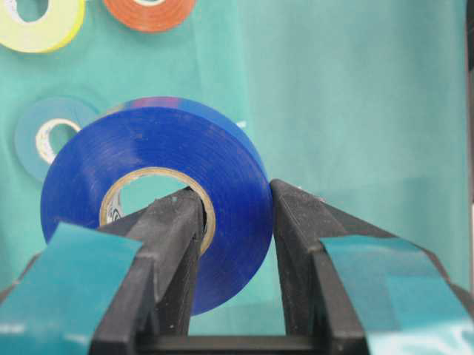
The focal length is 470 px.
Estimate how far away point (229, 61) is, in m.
0.390
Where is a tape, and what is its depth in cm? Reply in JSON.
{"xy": [149, 16], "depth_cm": 36.4}
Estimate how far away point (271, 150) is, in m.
0.408
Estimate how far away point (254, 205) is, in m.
0.149
